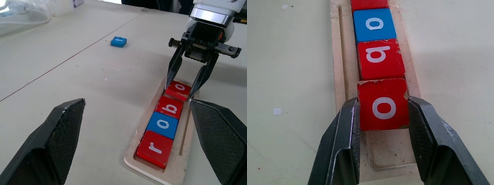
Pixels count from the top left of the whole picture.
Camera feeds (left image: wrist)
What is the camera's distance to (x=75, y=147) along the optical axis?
8.3cm

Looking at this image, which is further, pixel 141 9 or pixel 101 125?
pixel 141 9

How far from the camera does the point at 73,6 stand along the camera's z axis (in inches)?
21.66

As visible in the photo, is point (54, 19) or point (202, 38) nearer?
point (202, 38)

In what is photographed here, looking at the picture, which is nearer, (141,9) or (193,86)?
(193,86)

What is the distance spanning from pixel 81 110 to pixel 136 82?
0.16 m

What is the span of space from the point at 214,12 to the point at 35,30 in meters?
0.40

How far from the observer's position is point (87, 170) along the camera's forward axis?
5.43 inches

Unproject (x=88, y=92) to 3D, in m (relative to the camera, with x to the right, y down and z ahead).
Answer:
(-0.049, -0.001, 0.217)

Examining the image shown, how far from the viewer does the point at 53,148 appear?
0.06m

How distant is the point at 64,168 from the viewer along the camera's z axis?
0.227 feet

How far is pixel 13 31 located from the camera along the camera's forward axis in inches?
14.04

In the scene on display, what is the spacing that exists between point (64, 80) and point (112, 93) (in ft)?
0.26

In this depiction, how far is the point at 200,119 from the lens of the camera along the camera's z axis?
0.294ft

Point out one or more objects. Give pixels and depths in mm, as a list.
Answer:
- wooden tray [155, 175]: 138 mm

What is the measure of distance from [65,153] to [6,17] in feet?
1.37

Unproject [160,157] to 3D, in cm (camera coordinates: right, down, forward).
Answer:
(3.6, 6.1, 14.5)

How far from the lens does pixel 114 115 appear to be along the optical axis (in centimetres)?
18.8
